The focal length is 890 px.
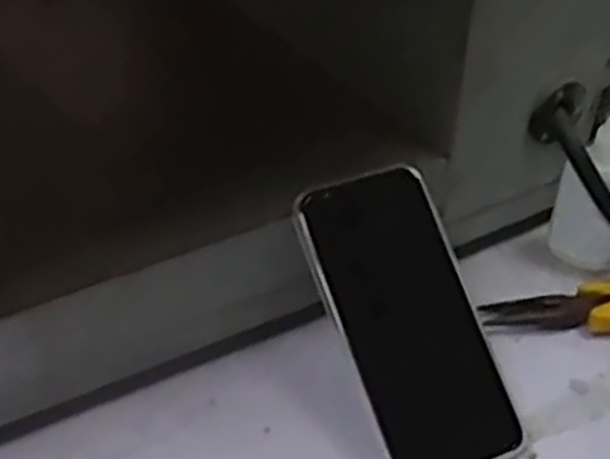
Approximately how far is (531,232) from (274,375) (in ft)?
0.685

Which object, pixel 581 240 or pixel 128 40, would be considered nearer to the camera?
pixel 581 240

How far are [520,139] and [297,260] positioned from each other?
167 millimetres

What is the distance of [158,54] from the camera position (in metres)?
0.626

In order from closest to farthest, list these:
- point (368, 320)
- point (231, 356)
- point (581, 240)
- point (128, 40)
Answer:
point (368, 320), point (231, 356), point (581, 240), point (128, 40)

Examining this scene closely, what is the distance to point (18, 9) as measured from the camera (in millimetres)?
688

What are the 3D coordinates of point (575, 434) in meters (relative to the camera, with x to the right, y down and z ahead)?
(0.142, 0.109, 0.478)

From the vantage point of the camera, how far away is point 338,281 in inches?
18.07

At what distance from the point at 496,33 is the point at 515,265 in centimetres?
16.8

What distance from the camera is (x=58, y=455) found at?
1.503 ft

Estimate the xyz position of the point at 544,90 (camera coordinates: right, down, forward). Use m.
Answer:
(0.138, -0.079, 0.533)

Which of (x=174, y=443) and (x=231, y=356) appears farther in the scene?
(x=231, y=356)

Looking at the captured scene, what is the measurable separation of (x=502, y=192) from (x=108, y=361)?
0.267 meters

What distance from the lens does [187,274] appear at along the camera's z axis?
454 mm

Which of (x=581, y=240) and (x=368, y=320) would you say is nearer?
(x=368, y=320)

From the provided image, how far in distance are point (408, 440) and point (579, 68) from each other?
0.810ft

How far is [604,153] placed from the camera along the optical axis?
54.6cm

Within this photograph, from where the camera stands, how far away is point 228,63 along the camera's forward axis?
617 millimetres

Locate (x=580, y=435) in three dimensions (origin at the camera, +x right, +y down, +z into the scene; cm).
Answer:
(14.4, 10.9, 47.6)

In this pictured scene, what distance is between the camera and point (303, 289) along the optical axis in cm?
47.9

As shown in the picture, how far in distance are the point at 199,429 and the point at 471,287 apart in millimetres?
206

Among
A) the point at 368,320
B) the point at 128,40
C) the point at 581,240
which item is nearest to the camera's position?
the point at 368,320

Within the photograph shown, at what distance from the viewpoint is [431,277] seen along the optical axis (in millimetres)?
476
